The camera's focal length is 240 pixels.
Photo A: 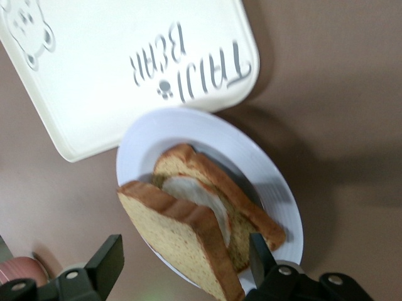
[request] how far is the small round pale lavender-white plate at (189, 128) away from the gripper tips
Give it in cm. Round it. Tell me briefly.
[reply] 10cm from the fingertips.
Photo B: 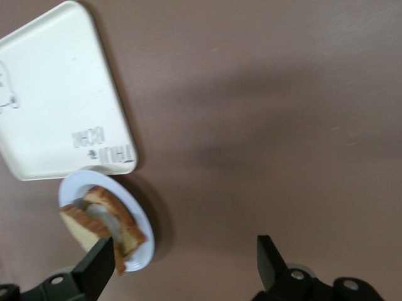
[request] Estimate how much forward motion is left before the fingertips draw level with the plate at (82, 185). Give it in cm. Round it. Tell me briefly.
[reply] 28cm forward.
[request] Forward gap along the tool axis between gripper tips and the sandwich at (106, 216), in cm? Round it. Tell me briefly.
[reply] The sandwich at (106, 216): 25cm.
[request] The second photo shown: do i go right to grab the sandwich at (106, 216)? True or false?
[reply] false
